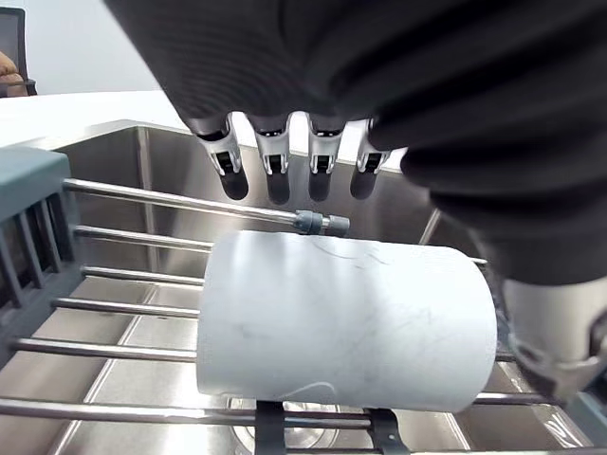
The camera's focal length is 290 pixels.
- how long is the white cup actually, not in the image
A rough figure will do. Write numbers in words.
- eleven centimetres
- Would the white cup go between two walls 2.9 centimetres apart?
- nope
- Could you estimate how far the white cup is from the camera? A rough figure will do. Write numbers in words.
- ten centimetres
